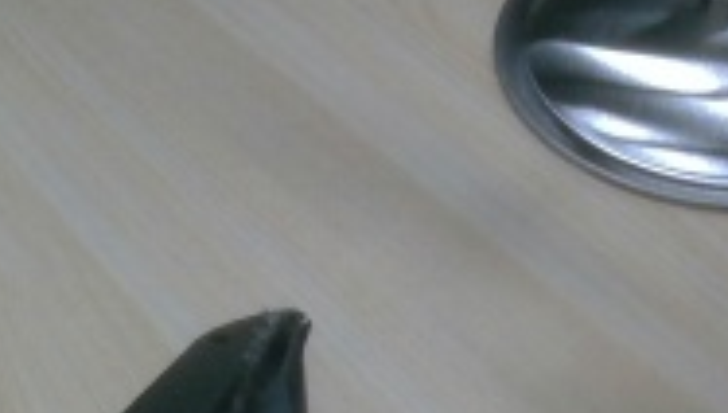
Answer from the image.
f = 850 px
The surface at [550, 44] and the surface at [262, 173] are 3.8 inches apart.
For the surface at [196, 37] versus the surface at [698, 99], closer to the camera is the surface at [698, 99].
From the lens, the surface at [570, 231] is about 8.8 inches away.
